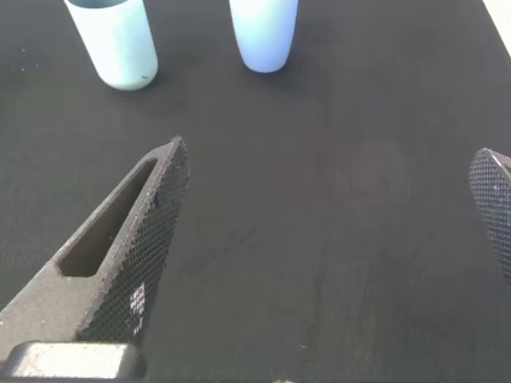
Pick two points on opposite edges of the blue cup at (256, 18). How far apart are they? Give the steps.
Actual size ≈ 7.2 cm
Edge pixels: (231, 16), (295, 21)
Size in the image = √((295 - 231)² + (21 - 16)²) = 64 px
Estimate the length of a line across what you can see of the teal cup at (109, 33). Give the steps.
Actual size ≈ 6.6 cm
Edge pixels: (83, 40), (148, 24)
Size in the image = √((148 - 83)² + (40 - 24)²) = 67 px
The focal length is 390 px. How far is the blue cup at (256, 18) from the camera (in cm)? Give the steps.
Depth = focal length · actual size / size in the image = 390 · 7.2 / 64 = 43.9 cm
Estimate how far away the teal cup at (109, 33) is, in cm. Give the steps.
Depth = focal length · actual size / size in the image = 390 · 6.6 / 67 = 38.4 cm
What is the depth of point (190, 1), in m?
0.580
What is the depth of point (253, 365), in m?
0.271
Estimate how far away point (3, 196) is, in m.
0.346
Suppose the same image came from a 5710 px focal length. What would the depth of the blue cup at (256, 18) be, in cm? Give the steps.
Depth = focal length · actual size / size in the image = 5710 · 7.2 / 64 = 642.4 cm
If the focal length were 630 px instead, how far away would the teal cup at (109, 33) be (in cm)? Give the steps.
Depth = focal length · actual size / size in the image = 630 · 6.6 / 67 = 62.1 cm
